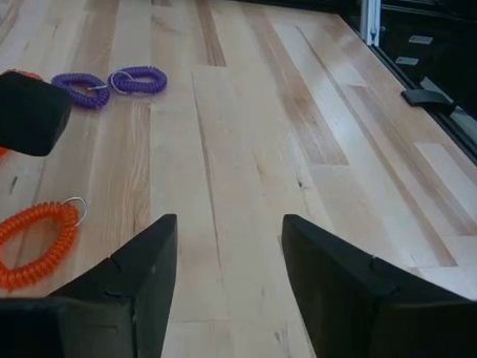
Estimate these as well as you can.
**Question:** Distance the end effector must still advance to draw even with the orange keychain @ x=6, y=278 (millimeters)? Digits only.
**Answer:** 60

**Question:** Going 100 mm along the direction the fingers point: short of the purple coil @ x=86, y=80 still?
**Answer:** yes

**Question:** Is the gripper currently to the right of the orange keychain @ x=6, y=278, so that it must move left?
**Answer:** yes

**Question:** I need to point straight at the purple coil @ x=86, y=80. How much left/right, how much up/down (millimeters)?
**Answer:** 122 to the left and 27 up

**Question:** State the up/down offset of the orange keychain @ x=6, y=278 from the gripper's pointing line in the gripper frame. I need it in millimeters.
**Answer:** 65 down

